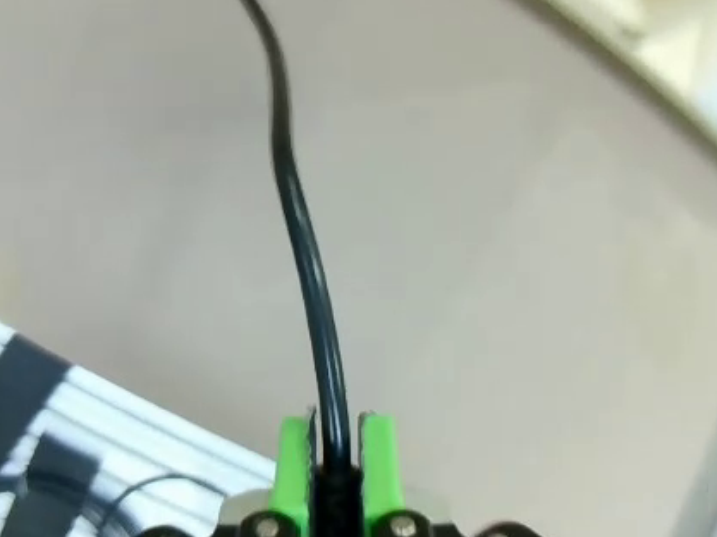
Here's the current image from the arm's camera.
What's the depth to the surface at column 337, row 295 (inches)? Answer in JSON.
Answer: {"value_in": 16.4}
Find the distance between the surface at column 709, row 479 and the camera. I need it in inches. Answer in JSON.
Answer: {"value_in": 64.1}
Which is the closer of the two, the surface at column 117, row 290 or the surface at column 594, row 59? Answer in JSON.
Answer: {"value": "surface at column 117, row 290"}
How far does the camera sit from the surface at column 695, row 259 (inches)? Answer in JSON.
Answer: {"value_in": 20.2}
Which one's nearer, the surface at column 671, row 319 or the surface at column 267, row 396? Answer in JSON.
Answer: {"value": "surface at column 267, row 396"}
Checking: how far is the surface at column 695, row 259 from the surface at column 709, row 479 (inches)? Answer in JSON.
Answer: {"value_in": 59.2}
